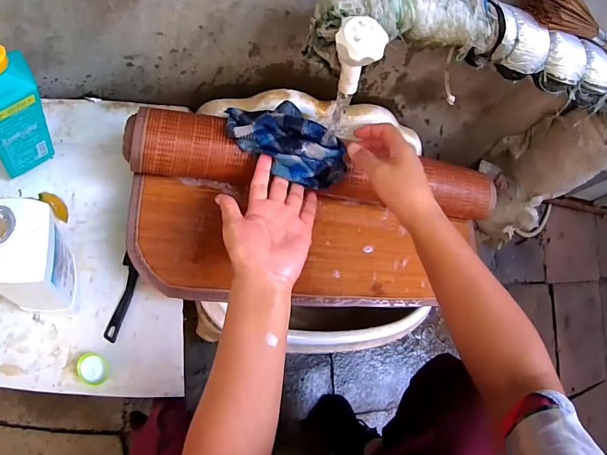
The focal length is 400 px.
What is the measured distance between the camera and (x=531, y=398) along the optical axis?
306 mm

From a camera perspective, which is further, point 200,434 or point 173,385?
point 173,385

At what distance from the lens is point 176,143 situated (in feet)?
1.530

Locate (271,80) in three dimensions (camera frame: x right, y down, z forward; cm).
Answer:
(-4.8, -22.6, 58.8)

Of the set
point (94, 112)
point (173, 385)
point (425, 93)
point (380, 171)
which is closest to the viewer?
point (380, 171)

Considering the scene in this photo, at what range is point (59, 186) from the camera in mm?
504

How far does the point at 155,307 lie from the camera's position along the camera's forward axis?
0.503m

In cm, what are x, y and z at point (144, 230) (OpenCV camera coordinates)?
(-19.8, 0.3, 47.4)

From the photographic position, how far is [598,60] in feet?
1.383

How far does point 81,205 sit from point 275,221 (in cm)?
29.4

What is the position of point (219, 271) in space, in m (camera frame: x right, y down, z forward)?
(-0.105, 0.056, 0.491)

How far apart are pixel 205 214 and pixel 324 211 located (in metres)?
0.180

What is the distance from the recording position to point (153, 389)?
461 mm

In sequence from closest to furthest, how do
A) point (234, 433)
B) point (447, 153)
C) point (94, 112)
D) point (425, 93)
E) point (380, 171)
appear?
point (234, 433), point (380, 171), point (94, 112), point (425, 93), point (447, 153)

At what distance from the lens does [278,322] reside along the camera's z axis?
0.381 metres

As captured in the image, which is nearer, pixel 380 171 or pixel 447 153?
pixel 380 171

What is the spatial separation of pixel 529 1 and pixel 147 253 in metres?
0.583

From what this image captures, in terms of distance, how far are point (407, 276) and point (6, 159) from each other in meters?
0.613

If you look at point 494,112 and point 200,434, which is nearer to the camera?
point 200,434

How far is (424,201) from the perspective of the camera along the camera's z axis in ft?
1.330

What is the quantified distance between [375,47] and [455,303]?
0.842 ft

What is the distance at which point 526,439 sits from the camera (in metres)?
0.268

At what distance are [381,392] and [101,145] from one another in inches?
35.21
